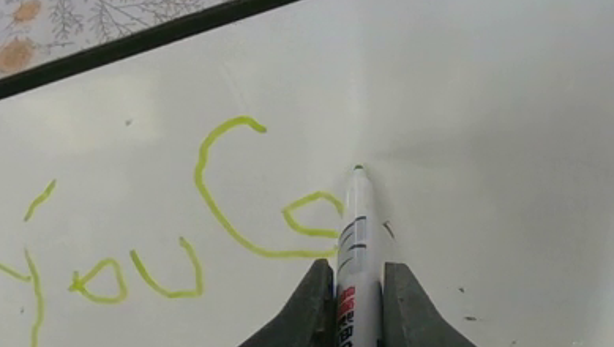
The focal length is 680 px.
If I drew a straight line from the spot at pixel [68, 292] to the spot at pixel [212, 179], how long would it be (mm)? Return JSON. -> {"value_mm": 72}
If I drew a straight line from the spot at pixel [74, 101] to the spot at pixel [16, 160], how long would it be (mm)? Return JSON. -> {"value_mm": 30}
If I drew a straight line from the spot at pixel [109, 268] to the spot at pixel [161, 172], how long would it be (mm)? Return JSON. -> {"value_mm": 45}
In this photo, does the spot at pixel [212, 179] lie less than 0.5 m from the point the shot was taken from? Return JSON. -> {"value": true}
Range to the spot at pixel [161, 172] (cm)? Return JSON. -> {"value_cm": 22.5}
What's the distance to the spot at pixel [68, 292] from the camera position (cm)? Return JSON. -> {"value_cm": 24.9}
